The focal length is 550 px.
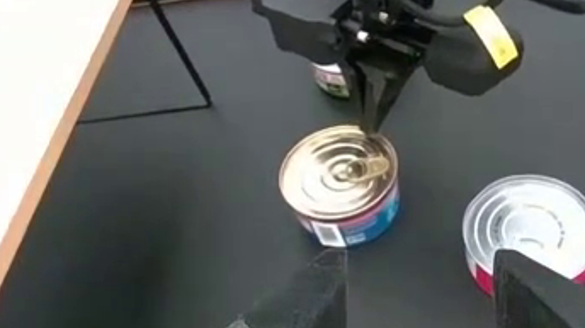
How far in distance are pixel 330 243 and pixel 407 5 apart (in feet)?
0.622

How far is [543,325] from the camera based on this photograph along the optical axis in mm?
76

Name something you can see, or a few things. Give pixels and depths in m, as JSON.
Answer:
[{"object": "red tin", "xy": [533, 230], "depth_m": 0.345}, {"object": "blue-labelled tin", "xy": [342, 186], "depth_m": 0.400}]

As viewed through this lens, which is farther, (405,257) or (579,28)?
(579,28)

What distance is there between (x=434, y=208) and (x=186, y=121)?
27.4 cm

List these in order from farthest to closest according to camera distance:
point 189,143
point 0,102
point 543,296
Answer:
point 189,143 → point 0,102 → point 543,296

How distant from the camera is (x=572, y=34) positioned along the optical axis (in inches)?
19.80

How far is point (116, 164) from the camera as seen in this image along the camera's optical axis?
55.8cm

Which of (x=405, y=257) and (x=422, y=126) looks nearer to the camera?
(x=405, y=257)

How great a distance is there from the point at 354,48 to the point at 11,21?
0.277 m

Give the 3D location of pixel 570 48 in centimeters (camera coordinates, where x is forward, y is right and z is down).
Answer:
(49.2, 26.1, -11.0)

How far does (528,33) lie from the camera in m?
0.520

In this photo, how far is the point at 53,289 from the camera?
1.558ft

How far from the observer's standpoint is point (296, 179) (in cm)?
41.4

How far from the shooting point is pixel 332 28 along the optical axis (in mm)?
302

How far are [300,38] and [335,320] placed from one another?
0.250m

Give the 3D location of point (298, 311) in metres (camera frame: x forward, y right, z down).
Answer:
(0.077, 0.001, 0.021)

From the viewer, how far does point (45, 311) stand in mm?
462
